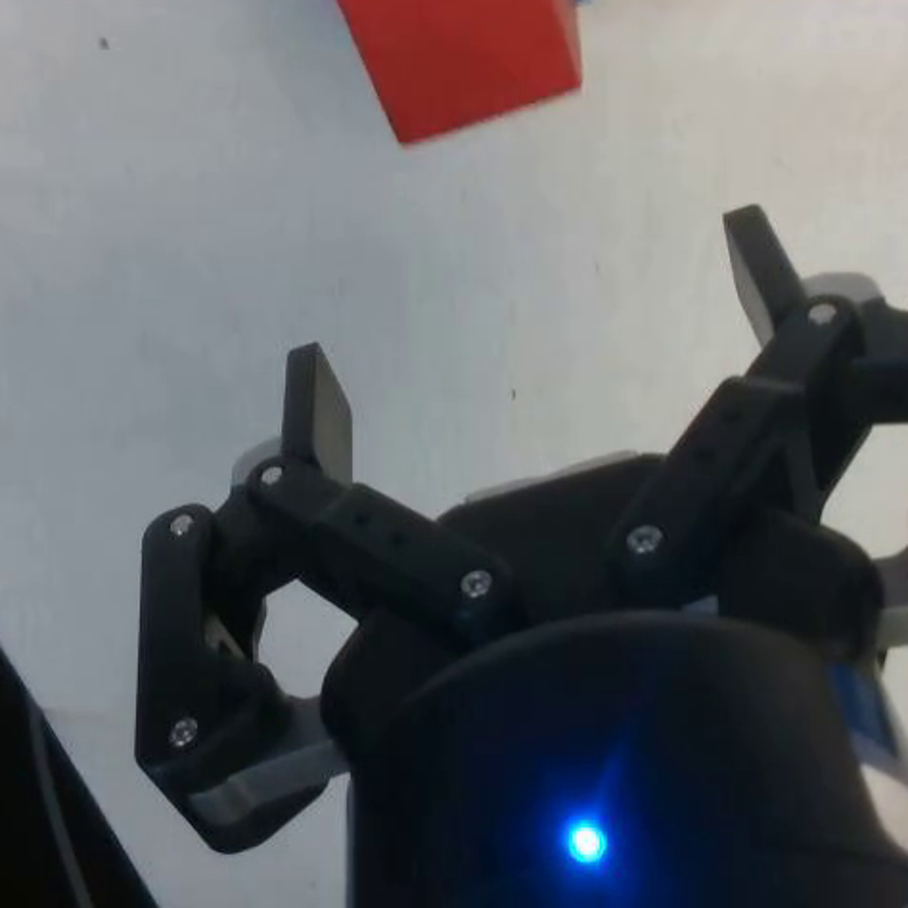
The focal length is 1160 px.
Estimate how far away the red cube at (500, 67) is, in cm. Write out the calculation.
True size: about 5.1 cm
Edge pixels: (364, 67), (581, 67)
Apparent size = 581 - 364 = 217 px
Distance = focal length * true size / apparent size = 1160 * 5.1 / 217 = 27.3 cm
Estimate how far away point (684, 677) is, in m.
0.113
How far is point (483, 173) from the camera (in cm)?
41.3
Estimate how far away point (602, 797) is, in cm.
10.6
